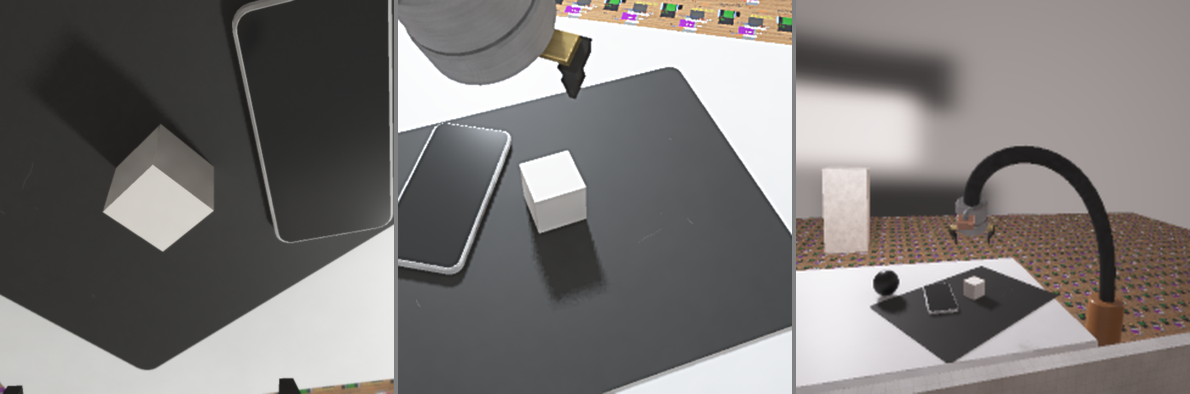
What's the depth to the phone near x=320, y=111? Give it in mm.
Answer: around 242 millimetres
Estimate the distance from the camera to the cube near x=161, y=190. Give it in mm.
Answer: around 235 millimetres
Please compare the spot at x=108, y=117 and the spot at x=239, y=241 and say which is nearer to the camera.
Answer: the spot at x=108, y=117
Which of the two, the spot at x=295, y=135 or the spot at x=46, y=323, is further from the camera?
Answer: the spot at x=46, y=323
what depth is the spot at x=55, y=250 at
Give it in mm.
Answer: around 321 millimetres
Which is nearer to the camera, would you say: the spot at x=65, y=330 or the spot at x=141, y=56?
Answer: the spot at x=141, y=56
